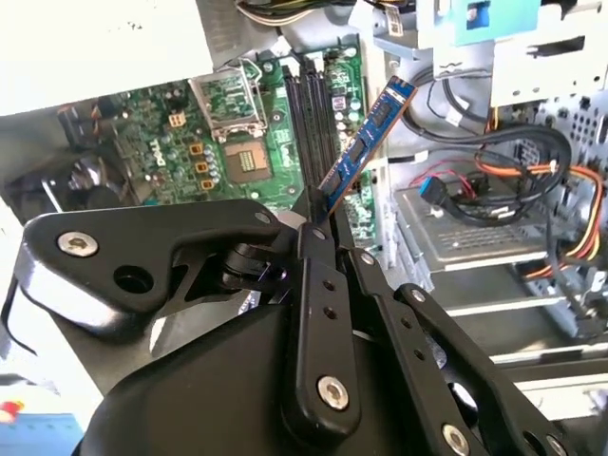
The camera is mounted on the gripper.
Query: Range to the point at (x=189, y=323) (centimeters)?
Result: 42.3
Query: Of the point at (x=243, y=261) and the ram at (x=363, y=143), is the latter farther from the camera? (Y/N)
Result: Y
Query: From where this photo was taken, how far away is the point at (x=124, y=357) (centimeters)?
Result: 6.6
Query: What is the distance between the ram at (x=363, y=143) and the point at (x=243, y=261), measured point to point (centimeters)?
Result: 7.2
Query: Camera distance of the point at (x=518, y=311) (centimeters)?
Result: 34.8
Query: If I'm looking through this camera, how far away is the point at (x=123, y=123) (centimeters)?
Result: 35.0
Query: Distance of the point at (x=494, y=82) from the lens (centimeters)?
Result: 19.6
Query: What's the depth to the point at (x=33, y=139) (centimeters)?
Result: 25.2
